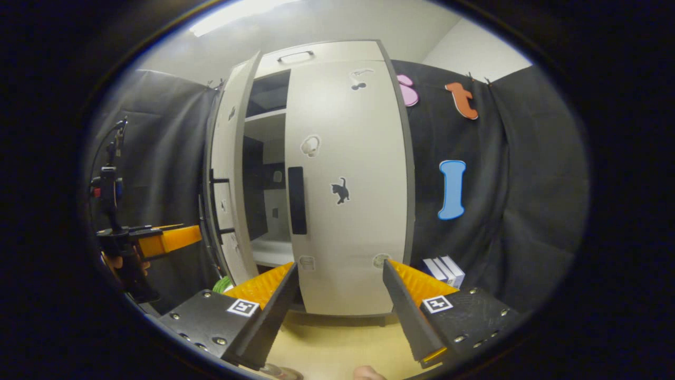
Prompt: Please report the distance between the lens and the spot at pixel [348, 120].
[a] 330 mm
[b] 98 mm
[c] 180 mm
[d] 53 mm
Response: [a] 330 mm

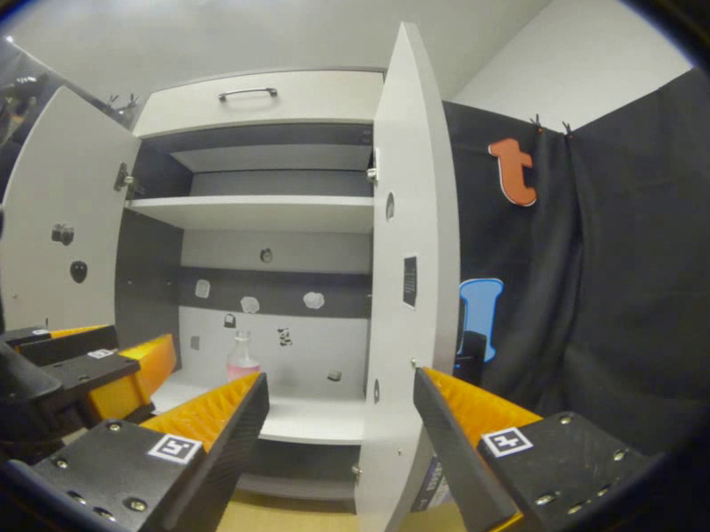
Prompt: Please report the distance between the lens and the spot at pixel [254, 248].
[a] 2195 mm
[b] 1230 mm
[c] 689 mm
[d] 3918 mm
Response: [c] 689 mm

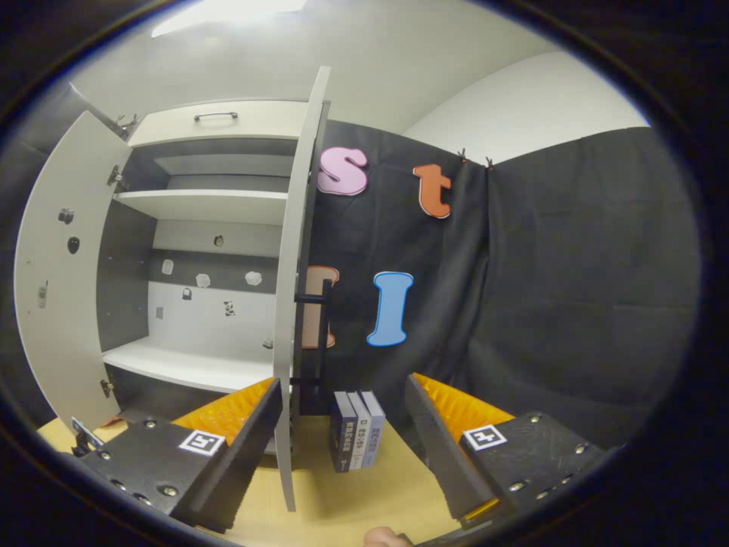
Prompt: Please report the distance between the lens and the spot at pixel [438, 145].
[a] 369 mm
[b] 742 mm
[c] 1491 mm
[d] 184 mm
Response: [c] 1491 mm

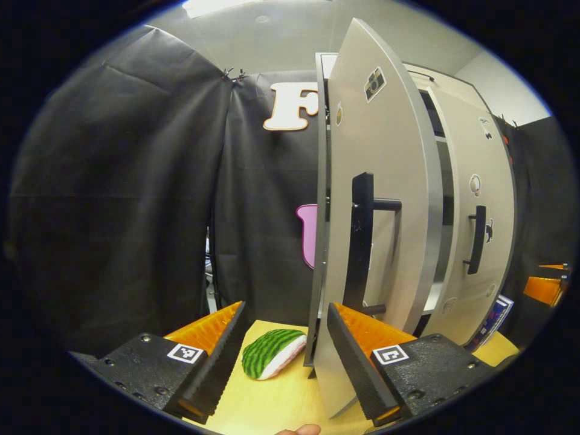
Prompt: Please report the distance between the lens and the spot at pixel [194, 123].
[a] 282 mm
[b] 1771 mm
[c] 521 mm
[d] 960 mm
Response: [c] 521 mm

